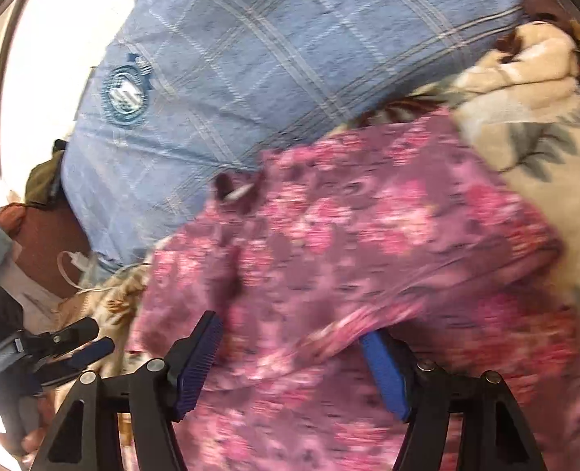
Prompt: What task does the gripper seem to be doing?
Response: It seems to be handling or folding a floral cloth.

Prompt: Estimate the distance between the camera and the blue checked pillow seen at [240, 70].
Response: Maybe 0.250 m.

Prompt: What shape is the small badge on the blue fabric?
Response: Round

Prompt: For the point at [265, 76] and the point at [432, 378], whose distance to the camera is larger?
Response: It would be the point at [265, 76].

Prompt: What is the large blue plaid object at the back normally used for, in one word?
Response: Resting

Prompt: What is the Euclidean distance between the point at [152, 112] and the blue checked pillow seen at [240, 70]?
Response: Somewhere around 0.162 m.

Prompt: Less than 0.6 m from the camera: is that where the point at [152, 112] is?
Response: Yes.

